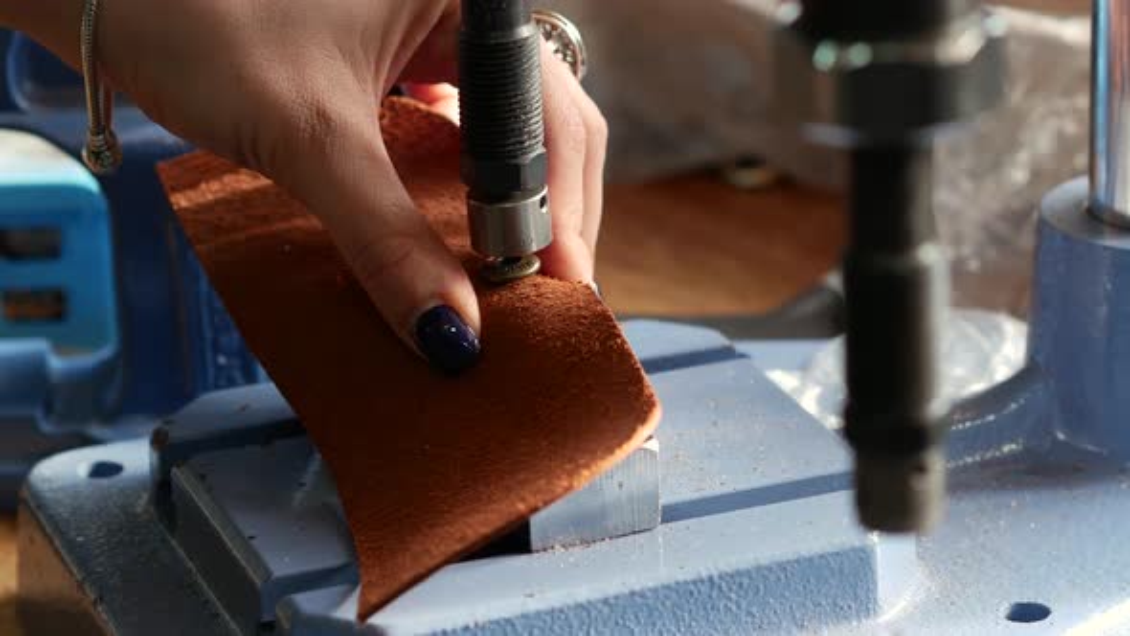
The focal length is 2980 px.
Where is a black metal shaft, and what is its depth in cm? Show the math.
Position in the image: (893, 338)
Endpoints: (889, 146), (901, 529)
Apparent size = sqrt((901 - 889)^2 + (529 - 146)^2) = 383 px
Actual size: about 7.0 cm
Distance = focal length * actual size / apparent size = 2980 * 7.0 / 383 = 54.5 cm
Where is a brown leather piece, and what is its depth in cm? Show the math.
Position in the image: (387, 395)
Endpoints: (180, 158), (564, 495)
Apparent size = sqrt((564 - 180)^2 + (495 - 158)^2) = 511 px
Actual size: about 12.4 cm
Distance = focal length * actual size / apparent size = 2980 * 12.4 / 511 = 72.3 cm
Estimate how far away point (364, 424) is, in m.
0.73
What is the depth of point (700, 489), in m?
0.74
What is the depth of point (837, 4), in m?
0.53
